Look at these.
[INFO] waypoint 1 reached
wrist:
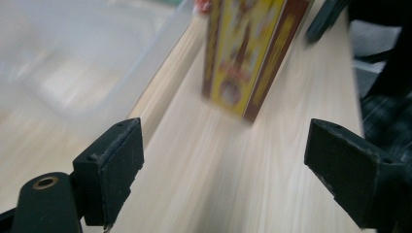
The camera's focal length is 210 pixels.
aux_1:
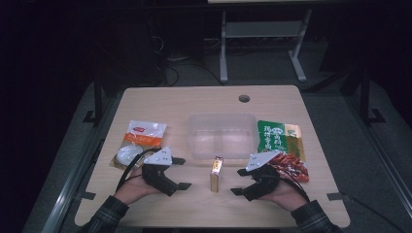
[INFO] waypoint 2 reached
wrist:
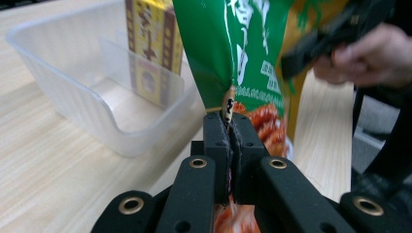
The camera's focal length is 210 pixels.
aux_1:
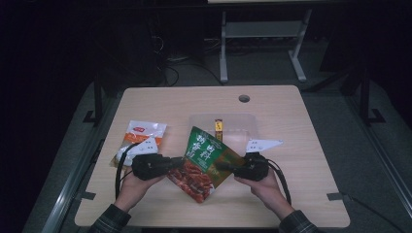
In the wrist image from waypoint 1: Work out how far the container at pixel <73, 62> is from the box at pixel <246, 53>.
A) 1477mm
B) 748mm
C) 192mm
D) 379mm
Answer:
C
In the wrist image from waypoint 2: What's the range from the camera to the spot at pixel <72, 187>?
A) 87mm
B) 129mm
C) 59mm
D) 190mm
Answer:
D
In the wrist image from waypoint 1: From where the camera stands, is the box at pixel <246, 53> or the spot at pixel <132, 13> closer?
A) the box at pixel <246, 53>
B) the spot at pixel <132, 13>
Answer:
A
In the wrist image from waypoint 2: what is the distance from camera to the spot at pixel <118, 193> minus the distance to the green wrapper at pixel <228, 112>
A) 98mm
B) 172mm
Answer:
A
